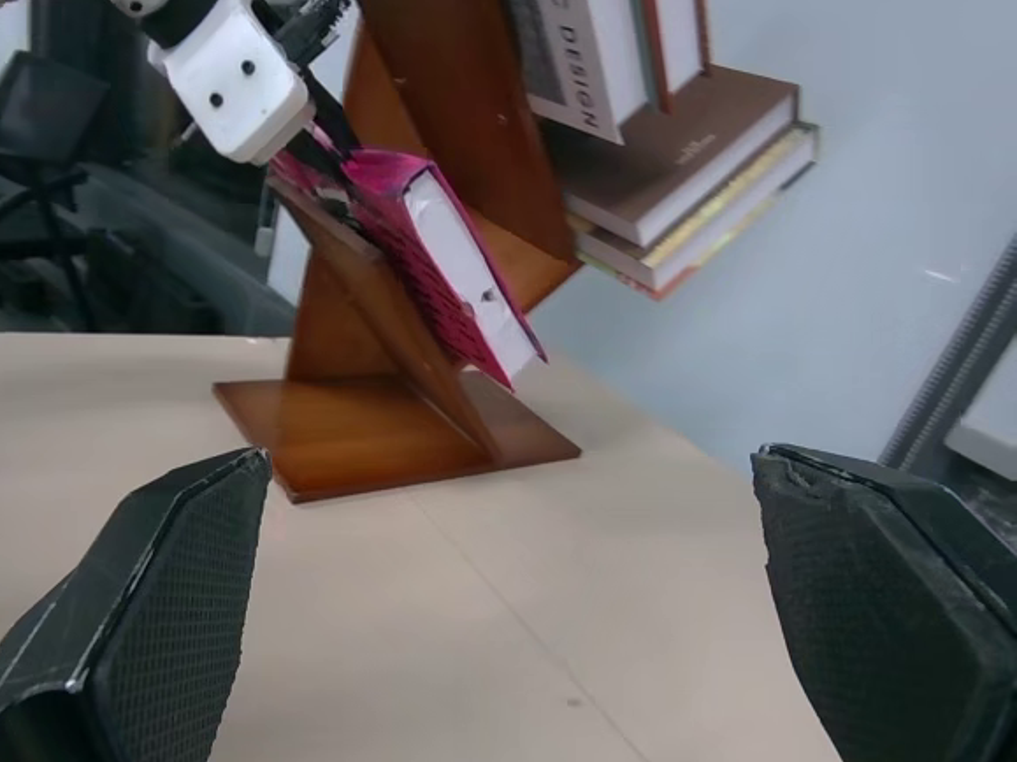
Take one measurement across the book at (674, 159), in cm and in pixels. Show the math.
True size ≈ 15.9 cm
Opposite edges: (564, 198), (796, 117)
Size in pixels = sqrt((796 - 564)^2 + (198 - 117)^2) = 246 px
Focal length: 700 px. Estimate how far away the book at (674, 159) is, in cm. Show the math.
Depth = focal length * true size / size in pixels = 700 * 15.9 / 246 = 45.2 cm
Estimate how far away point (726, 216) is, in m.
0.46
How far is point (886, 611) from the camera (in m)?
0.07
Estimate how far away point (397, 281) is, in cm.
45.6
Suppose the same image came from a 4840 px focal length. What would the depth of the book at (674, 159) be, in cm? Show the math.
Depth = focal length * true size / size in pixels = 4840 * 15.9 / 246 = 312.8 cm
